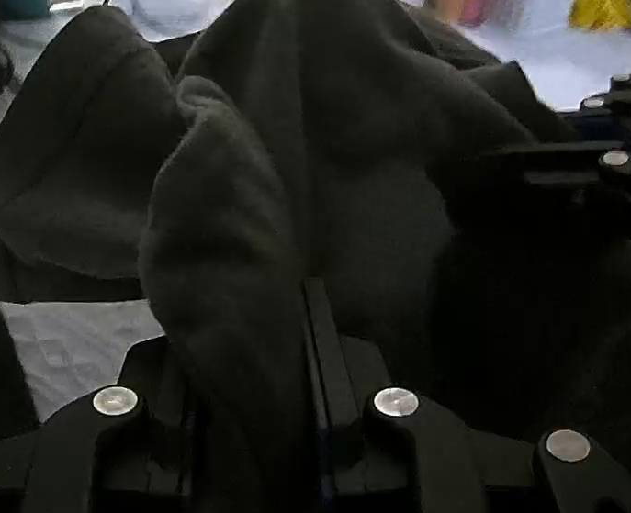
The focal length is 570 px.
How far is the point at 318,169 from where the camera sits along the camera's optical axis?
147 mm

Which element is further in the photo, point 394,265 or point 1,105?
point 1,105

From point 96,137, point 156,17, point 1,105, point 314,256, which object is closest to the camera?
point 96,137

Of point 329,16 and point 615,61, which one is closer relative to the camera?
point 329,16

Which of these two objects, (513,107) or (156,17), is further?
(156,17)

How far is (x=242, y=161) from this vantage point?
104 mm

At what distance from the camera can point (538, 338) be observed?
159mm

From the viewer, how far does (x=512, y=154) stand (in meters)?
0.153

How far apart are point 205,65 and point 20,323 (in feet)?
0.437

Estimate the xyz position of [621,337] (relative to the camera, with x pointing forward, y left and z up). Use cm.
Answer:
(16.3, -9.8, -3.0)

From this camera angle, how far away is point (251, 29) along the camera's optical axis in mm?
140

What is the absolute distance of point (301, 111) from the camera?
143 millimetres

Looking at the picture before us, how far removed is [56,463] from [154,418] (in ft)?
0.060

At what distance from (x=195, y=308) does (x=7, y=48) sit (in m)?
0.339

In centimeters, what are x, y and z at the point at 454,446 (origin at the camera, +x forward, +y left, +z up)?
(7.5, -2.0, -2.7)

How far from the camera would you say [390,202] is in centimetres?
15.1

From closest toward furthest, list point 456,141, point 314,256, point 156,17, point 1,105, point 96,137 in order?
point 96,137 → point 314,256 → point 456,141 → point 1,105 → point 156,17

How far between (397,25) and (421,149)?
4.1 cm

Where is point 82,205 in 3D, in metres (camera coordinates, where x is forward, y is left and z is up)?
(0.114, 0.050, 0.010)

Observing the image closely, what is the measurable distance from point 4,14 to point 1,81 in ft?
0.314

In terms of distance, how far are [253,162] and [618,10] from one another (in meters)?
0.593

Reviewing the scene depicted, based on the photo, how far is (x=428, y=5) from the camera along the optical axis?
49.2cm

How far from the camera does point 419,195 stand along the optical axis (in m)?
0.154
